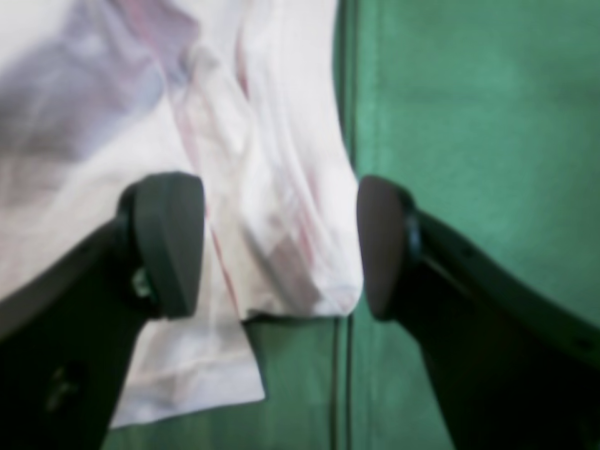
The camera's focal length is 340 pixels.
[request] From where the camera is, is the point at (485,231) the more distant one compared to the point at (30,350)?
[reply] yes
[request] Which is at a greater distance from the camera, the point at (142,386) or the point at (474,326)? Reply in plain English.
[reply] The point at (142,386) is more distant.
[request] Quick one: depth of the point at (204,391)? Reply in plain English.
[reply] Looks like 17.1 centimeters.
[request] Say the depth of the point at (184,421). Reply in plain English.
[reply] Estimated at 17.3 centimeters.
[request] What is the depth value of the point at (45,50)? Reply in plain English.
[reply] It's about 15.4 centimeters away.
